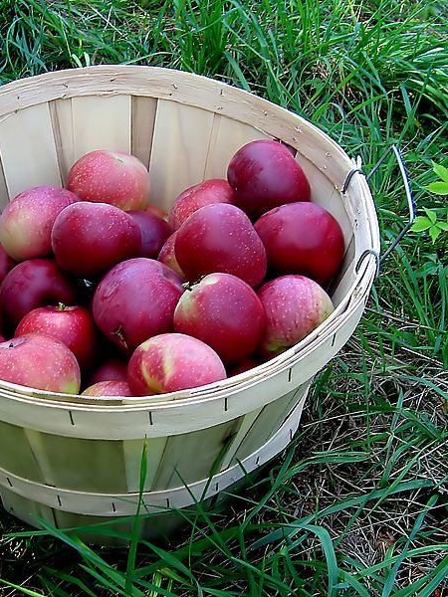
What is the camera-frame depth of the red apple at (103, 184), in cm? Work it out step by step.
Edges: (69, 171), (150, 190)
Real size parallel to the image plane ≈ 7.2 cm
Size in the image = √((150 - 69)² + (190 - 171)²) = 83 px
Focal length ≈ 940 px
Depth = focal length · real size / size in the image = 940 · 7.2 / 83 = 81.5 cm
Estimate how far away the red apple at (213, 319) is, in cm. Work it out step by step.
Edges: (184, 291), (260, 342)
Real size parallel to the image plane ≈ 6.4 cm
Size in the image = √((260 - 184)² + (342 - 291)²) = 92 px
Depth = focal length · real size / size in the image = 940 · 6.4 / 92 = 65.4 cm
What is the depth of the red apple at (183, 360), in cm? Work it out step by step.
Edges: (127, 381), (222, 361)
Real size parallel to the image plane ≈ 6.5 cm
Size in the image = √((222 - 127)² + (381 - 361)²) = 97 px
Depth = focal length · real size / size in the image = 940 · 6.5 / 97 = 63.0 cm
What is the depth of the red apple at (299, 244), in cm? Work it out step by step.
Edges: (256, 232), (342, 232)
Real size parallel to the image plane ≈ 6.6 cm
Size in the image = 342 - 256 = 86 px
Depth = focal length · real size / size in the image = 940 · 6.6 / 86 = 72.1 cm
